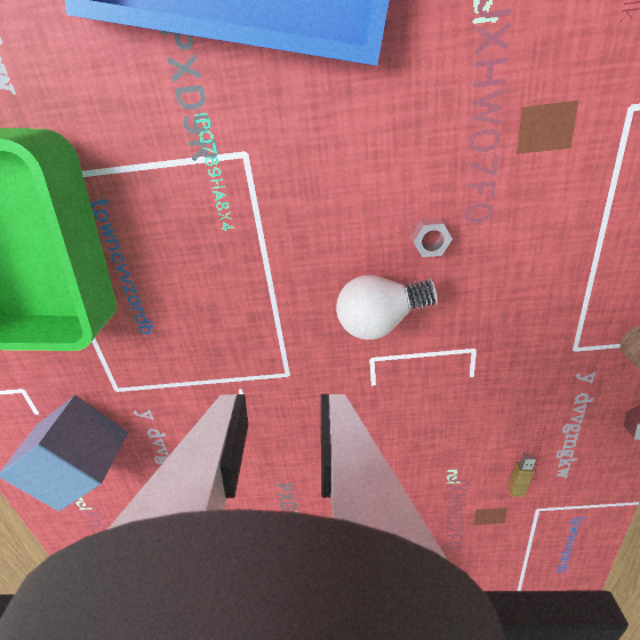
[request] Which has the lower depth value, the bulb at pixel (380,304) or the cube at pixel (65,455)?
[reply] the bulb
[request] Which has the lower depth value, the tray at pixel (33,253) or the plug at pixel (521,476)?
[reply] the tray
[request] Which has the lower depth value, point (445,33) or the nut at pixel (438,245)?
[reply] point (445,33)
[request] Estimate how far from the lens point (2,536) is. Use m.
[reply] 1.870 m
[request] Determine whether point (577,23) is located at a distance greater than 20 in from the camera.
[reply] no
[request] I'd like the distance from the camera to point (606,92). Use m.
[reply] 0.216 m
